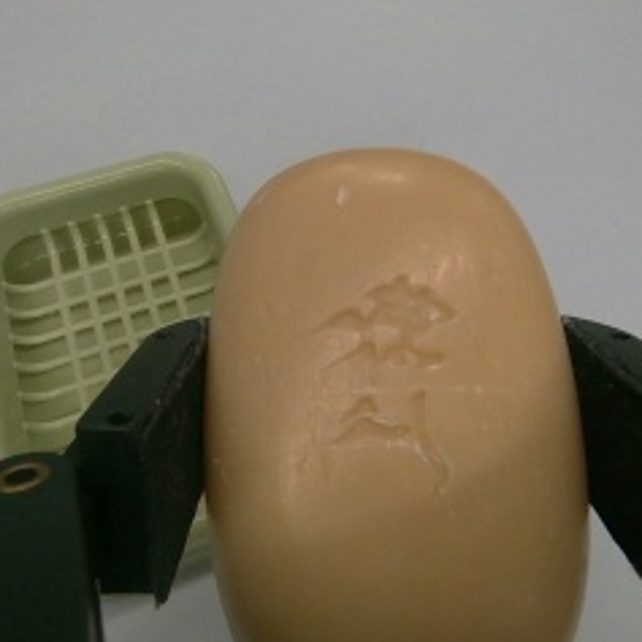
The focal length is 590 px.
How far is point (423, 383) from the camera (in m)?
0.077
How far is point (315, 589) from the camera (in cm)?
7.1
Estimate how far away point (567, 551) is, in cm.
7.7
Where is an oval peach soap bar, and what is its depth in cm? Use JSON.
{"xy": [396, 469], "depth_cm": 7.3}
